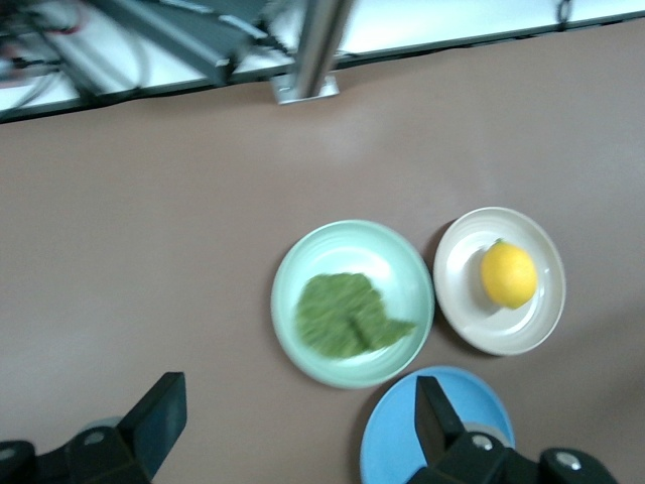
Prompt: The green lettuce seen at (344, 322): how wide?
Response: 11.4 cm

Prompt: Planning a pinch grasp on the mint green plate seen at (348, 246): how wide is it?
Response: 20.6 cm

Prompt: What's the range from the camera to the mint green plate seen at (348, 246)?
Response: 50.9 cm

